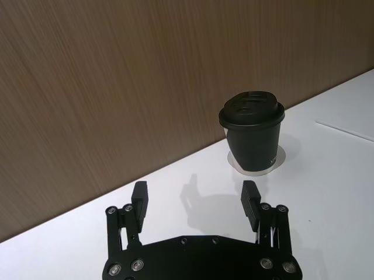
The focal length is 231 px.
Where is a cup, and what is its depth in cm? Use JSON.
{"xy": [252, 131], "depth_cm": 29.3}
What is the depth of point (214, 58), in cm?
38.9
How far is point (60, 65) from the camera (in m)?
0.29
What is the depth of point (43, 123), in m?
0.31
